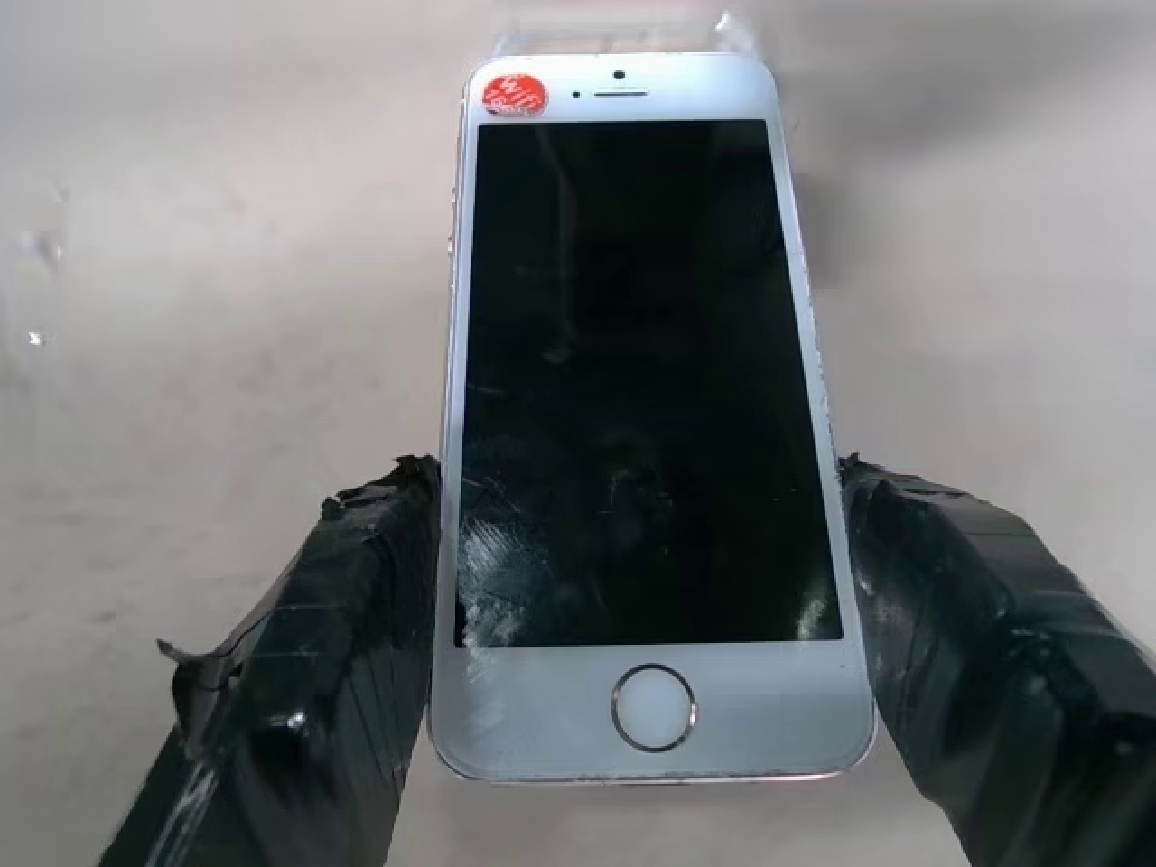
Find the depth of the white smartphone at (631, 360). I need it in cm. Answer in JSON.
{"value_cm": 10.7}
how wide is the white smartphone at (631, 360), more than 3 cm? Answer in JSON.
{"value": true}
